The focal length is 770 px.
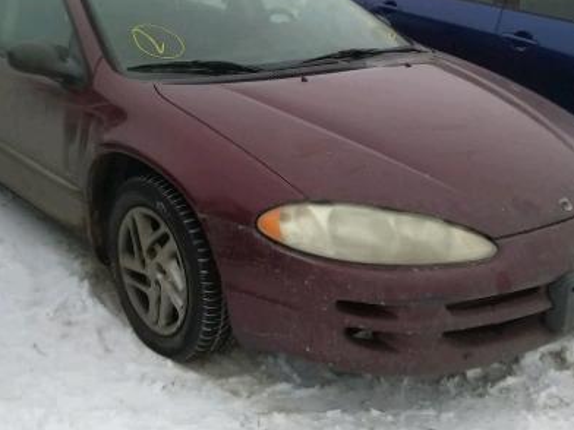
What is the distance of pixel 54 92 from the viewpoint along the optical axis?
299cm

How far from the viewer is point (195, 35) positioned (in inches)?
119

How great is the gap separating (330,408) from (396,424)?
216 mm

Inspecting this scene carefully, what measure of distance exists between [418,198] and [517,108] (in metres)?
0.91

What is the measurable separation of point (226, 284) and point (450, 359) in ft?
2.28

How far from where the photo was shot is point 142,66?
282cm

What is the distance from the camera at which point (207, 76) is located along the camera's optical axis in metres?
2.81

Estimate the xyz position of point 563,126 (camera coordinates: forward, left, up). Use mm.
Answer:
(2917, -1049, 337)

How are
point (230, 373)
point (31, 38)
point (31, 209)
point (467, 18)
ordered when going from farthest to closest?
1. point (467, 18)
2. point (31, 209)
3. point (31, 38)
4. point (230, 373)

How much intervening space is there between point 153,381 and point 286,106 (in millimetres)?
1023

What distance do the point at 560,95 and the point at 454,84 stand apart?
4.83 feet

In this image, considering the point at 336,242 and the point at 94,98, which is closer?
the point at 336,242

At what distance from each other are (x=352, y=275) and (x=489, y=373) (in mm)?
809

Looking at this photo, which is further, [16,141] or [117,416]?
[16,141]

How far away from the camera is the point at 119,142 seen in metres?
2.65

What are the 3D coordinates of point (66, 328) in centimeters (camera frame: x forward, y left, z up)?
(288, 82, -42)

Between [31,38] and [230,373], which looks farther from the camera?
[31,38]

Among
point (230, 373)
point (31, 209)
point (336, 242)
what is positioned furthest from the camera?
point (31, 209)

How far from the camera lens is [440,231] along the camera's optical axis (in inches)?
86.4

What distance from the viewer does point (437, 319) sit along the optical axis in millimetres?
2176

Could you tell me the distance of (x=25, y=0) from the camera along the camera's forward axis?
3.38m

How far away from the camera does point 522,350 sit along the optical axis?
2.32 meters

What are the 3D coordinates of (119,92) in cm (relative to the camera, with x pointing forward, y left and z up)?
(273, 60, 44)
